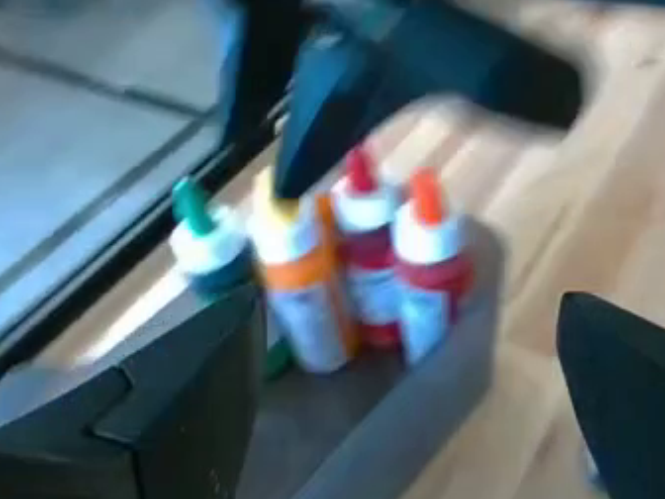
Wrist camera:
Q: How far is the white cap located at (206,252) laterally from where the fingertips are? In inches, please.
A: 3.1 in to the left
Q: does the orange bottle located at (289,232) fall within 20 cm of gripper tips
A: yes
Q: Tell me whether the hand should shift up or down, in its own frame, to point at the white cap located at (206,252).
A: down
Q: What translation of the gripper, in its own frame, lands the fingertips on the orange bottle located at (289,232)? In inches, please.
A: 1.7 in to the left, 1.7 in down, 5.9 in forward
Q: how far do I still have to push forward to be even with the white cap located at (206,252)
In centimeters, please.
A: 15.7 cm
